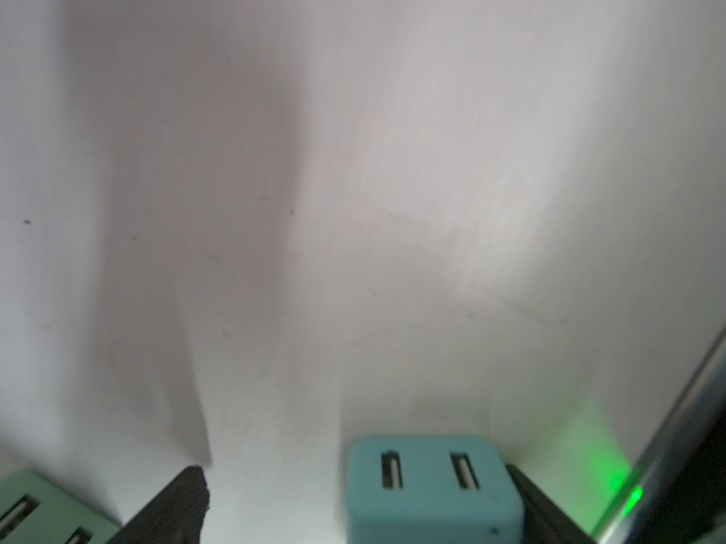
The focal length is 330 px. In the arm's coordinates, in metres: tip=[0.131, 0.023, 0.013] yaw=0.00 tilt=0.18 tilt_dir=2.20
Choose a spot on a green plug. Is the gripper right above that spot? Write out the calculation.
Green plug: pixel (6, 535)
Spot straight below the gripper: (347, 482)
Offset right in the image: about -0.095 m
Offset up in the image: about -0.013 m
Image right, in the arm's axes = (cos(yaw), sin(yaw)) = (cos(0.00), sin(0.00)) = (1.000, 0.000)
Image up, in the arm's axes = (-sin(yaw), cos(yaw)) = (0.000, 1.000)
Move = offset right * image right + offset up * image up = -0.095 * (1.000, 0.000) + (-0.013) * (0.000, 1.000) = (-0.095, -0.013) m
Goal = tip + move = (0.131, 0.023) + (-0.095, -0.013) = (0.036, 0.010) m
Distance to move = sqrt((-0.095)^2 + (-0.013)^2) = 0.096 m
Lined up (within 0.02 m)? 0.096 >= 0.02, so no
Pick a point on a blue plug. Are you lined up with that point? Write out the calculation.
Blue plug: pixel (433, 514)
Spot straight below the gripper: (347, 482)
Offset right in the image: about 0.021 m
Offset up in the image: about 0.011 m, ignoring height (the point only appears below the landing spot because of the viewpoint)
Image right, in the arm's axes = (cos(yaw), sin(yaw)) = (cos(0.00), sin(0.00)) = (1.000, 0.000)
Image up, in the arm's axes = (-sin(yaw), cos(yaw)) = (0.000, 1.000)
Move = offset right * image right + offset up * image up = 0.021 * (1.000, 0.000) + 0.011 * (0.000, 1.000) = (0.021, 0.011) m
Goal = tip + move = (0.131, 0.023) + (0.021, 0.011) = (0.152, 0.034) m
Distance to move = sqrt(0.021^2 + 0.011^2) = 0.024 m
Lined up (within 0.02 m)? 0.024 >= 0.02, so no
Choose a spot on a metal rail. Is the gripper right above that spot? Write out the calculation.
Metal rail: pixel (725, 370)
Spot straight below the gripper: (347, 482)
Offset right in the image: about 0.094 m
Offset up in the image: about 0.034 m
Image right, in the arm's axes = (cos(yaw), sin(yaw)) = (cos(0.00), sin(0.00)) = (1.000, 0.000)
Image up, in the arm's axes = (-sin(yaw), cos(yaw)) = (0.000, 1.000)
Move = offset right * image right + offset up * image up = 0.094 * (1.000, 0.000) + 0.034 * (0.000, 1.000) = (0.094, 0.034) m
Goal = tip + move = (0.131, 0.023) + (0.094, 0.034) = (0.225, 0.057) m
Distance to move = sqrt(0.094^2 + 0.034^2) = 0.100 m
Lined up (within 0.02 m)? 0.100 >= 0.02, so no
